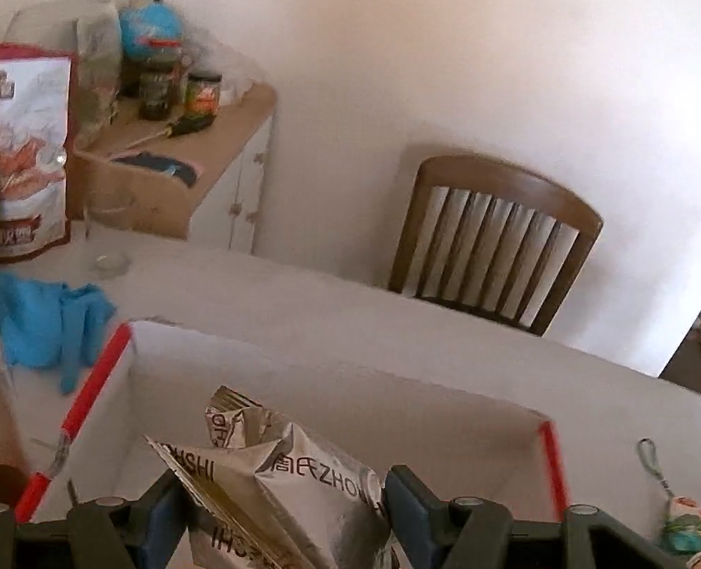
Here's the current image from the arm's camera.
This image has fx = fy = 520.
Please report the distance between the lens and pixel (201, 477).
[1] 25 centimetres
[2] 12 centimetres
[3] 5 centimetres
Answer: 2
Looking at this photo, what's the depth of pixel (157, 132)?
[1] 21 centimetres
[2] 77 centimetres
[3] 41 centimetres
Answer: 2
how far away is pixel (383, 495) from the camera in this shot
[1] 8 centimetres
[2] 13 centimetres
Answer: 2
